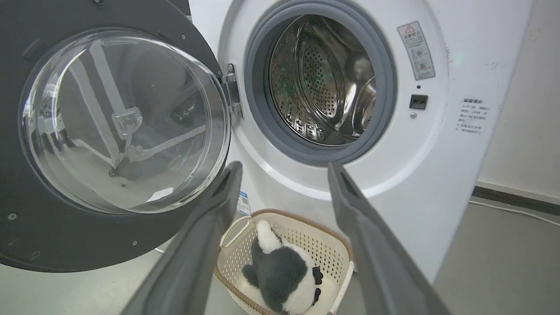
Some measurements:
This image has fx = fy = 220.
pixel (466, 80) distance from viewpoint: 26.4 centimetres
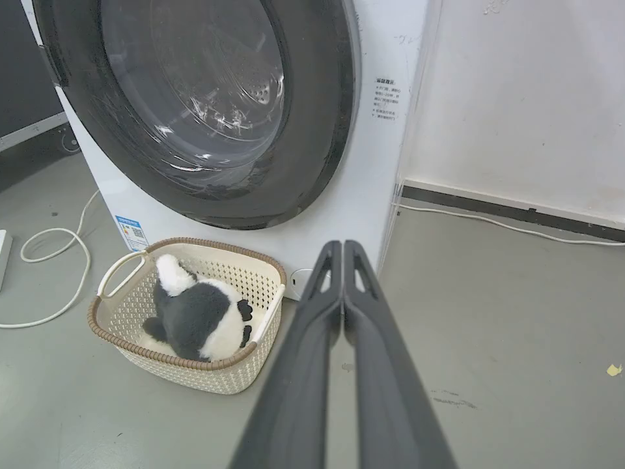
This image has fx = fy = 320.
pixel (538, 40) distance from viewpoint: 67.9 centimetres
